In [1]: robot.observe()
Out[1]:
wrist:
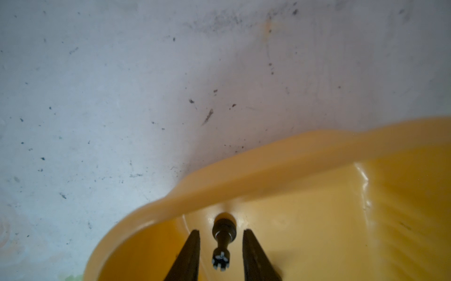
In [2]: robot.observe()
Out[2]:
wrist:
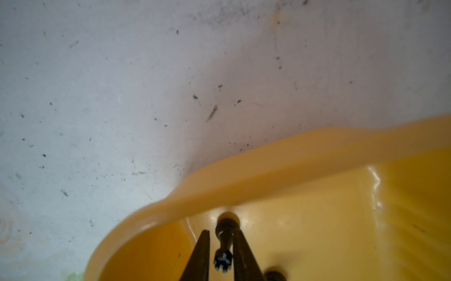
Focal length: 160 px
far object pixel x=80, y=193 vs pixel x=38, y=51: pixel x=80, y=193
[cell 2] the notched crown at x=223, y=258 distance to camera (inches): 3.4
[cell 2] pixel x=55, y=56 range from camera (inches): 4.0
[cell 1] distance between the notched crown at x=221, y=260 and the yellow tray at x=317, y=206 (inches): 2.9
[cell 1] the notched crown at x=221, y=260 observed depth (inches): 3.6
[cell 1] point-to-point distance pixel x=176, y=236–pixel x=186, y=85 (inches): 4.0
